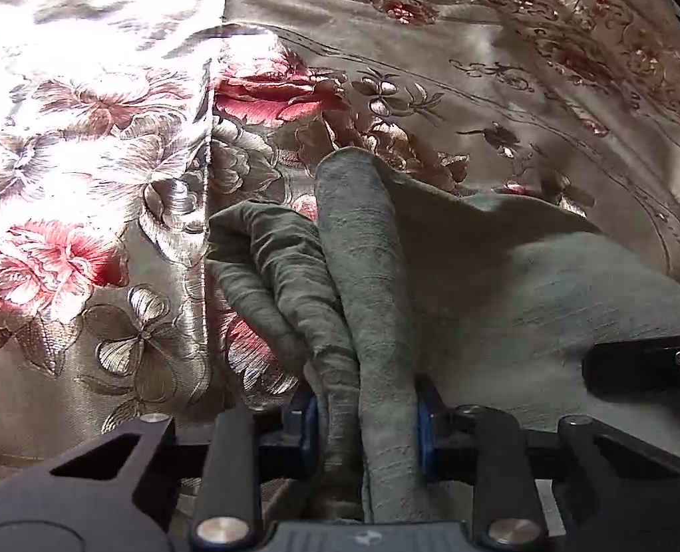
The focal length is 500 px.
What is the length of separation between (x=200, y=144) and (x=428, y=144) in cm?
15.4

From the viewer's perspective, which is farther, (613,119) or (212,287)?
(613,119)

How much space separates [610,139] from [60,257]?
0.488 meters

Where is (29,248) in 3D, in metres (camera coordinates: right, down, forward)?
(-0.137, -0.011, 0.188)

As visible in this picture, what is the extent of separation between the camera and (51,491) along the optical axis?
0.064 m

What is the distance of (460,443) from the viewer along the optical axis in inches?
3.91

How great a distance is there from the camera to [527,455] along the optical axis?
89 mm

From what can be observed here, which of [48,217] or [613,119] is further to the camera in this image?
[613,119]

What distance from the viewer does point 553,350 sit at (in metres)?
0.172

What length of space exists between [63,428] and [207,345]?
2.49 inches

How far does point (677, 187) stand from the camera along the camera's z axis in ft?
1.360

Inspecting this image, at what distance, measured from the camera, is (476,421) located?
0.102 m

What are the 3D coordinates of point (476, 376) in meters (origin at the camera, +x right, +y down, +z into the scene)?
(0.048, 0.035, 0.168)

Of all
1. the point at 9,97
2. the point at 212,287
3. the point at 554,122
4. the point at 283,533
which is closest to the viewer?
the point at 283,533

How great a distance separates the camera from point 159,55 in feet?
1.068

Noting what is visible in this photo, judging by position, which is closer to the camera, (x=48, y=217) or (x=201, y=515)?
(x=201, y=515)

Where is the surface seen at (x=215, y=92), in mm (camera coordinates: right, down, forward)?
(-82, -118, 301)

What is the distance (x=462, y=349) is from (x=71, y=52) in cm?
34.3

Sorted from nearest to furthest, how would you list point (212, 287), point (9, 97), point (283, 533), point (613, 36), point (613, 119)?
1. point (283, 533)
2. point (212, 287)
3. point (9, 97)
4. point (613, 119)
5. point (613, 36)

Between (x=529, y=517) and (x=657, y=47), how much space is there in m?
0.821

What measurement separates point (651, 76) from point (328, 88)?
0.568 metres

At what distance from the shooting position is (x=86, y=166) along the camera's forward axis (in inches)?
9.31

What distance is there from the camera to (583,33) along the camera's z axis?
24.98 inches
